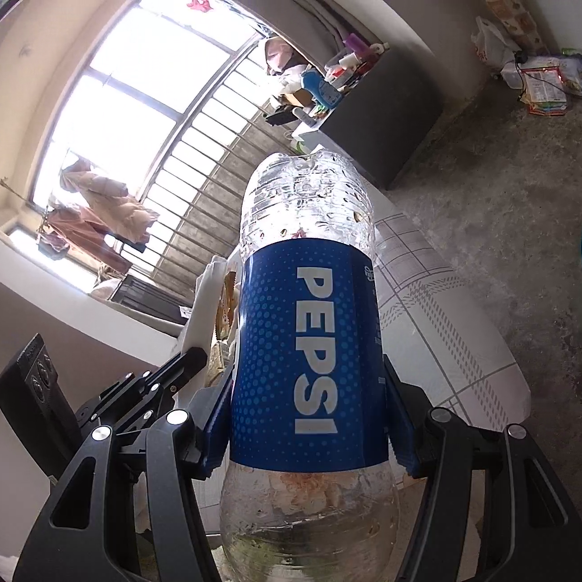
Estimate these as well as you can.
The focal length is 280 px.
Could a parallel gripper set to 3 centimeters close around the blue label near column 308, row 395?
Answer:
no
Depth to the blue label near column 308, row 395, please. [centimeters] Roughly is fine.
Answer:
8 centimeters
